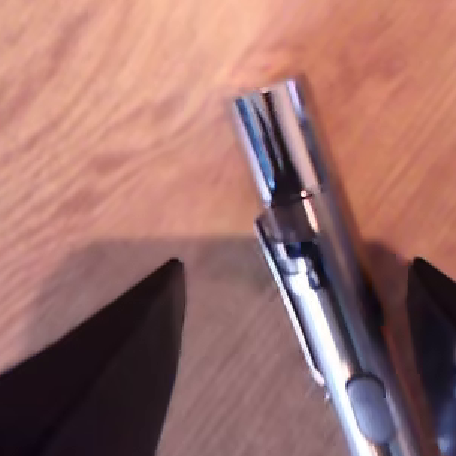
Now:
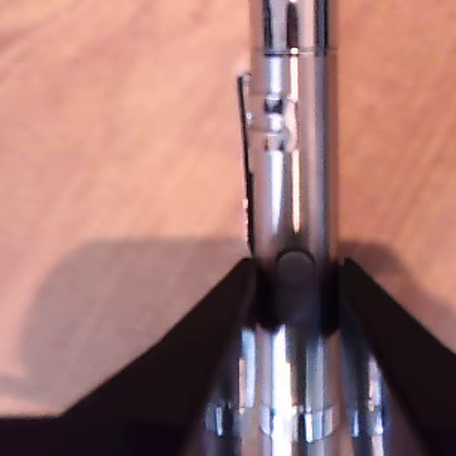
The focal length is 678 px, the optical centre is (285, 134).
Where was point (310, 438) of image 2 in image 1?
out of view
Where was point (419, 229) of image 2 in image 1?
out of view
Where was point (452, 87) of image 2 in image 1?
out of view
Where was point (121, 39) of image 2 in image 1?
[219, 166]
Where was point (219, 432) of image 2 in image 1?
on the gripper
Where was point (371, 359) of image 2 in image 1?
on the gripper
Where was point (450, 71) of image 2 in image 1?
out of view
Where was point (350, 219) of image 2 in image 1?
hidden
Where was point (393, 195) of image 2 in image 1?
out of view
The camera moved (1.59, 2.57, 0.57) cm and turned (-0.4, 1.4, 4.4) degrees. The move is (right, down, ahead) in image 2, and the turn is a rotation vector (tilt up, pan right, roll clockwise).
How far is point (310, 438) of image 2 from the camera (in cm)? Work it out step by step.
Same point in image 1: out of view, so can't triangulate
Depth by eye ≈ 12.9 cm
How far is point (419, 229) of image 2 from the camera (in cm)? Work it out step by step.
Same point in image 1: out of view, so can't triangulate
Depth by eye ≈ 14.7 cm
